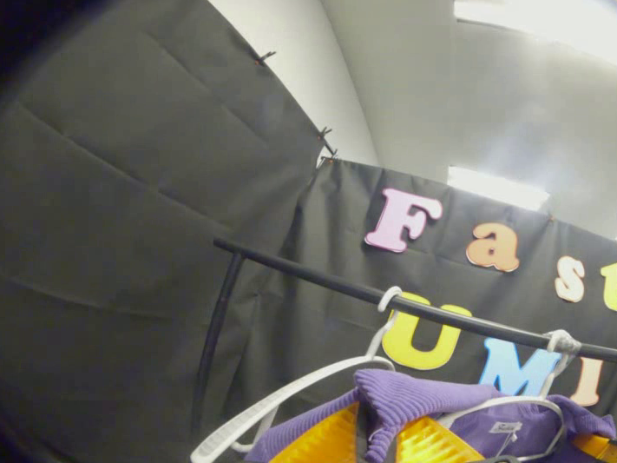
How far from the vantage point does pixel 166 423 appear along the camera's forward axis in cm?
68.5

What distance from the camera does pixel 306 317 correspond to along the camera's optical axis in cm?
105.7

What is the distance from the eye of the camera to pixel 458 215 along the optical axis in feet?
3.992

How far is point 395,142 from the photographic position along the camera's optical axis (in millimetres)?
3390

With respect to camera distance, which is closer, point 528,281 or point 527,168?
point 528,281

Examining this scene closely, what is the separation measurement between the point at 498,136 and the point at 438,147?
82.5cm

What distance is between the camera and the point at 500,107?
2.010 m

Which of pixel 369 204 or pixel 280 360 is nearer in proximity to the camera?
pixel 280 360

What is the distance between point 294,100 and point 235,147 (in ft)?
1.821

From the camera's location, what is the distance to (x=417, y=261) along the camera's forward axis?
1137 millimetres

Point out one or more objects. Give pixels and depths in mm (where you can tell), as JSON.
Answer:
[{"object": "empty white hanger", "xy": [261, 409]}, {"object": "black upright post", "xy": [215, 334], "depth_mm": 472}, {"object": "black rail", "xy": [454, 320], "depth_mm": 296}, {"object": "purple ribbed knit garment", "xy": [418, 398]}]

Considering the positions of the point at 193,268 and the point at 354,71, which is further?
the point at 354,71

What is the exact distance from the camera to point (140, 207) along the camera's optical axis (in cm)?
75.6

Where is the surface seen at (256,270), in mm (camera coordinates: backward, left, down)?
(-1136, 221, 179)

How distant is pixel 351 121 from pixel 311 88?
0.936 m

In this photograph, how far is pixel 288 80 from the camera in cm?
165.9

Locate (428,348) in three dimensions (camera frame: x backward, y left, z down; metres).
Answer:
(-0.906, -0.448, 0.513)

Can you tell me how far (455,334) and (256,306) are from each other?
2.713 feet
